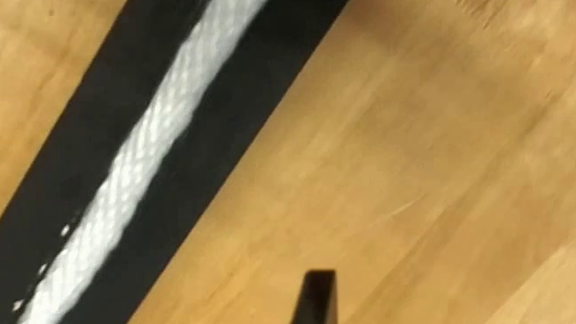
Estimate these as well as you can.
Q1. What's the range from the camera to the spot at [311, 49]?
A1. around 272 millimeters

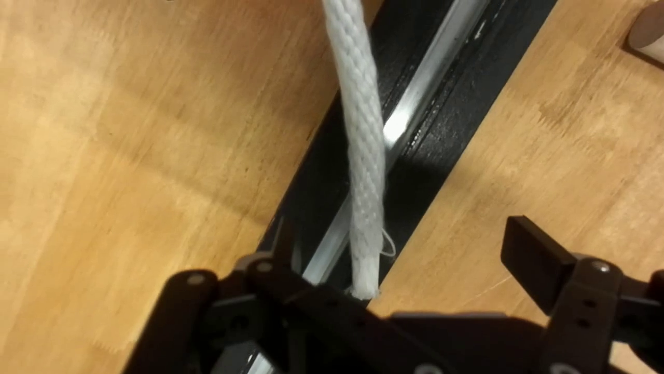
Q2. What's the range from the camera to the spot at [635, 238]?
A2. around 264 millimeters

